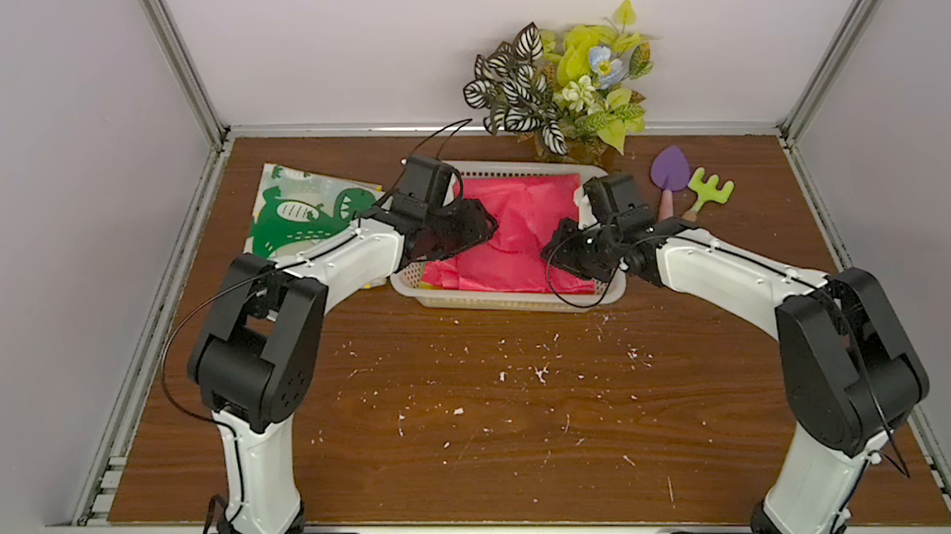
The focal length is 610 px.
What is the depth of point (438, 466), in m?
0.828
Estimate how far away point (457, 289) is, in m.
0.906
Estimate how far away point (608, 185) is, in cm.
75.1
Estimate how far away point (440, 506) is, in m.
0.799
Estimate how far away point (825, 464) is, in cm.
54.6
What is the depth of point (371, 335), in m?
0.960
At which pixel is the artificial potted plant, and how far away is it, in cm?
(574, 91), 96.0 cm
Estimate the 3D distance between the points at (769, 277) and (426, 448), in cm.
52.3
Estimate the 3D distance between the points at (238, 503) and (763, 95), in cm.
112.1
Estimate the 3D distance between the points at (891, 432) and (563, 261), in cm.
41.0
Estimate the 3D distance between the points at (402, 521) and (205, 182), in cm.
76.3
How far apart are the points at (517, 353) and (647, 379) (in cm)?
19.7
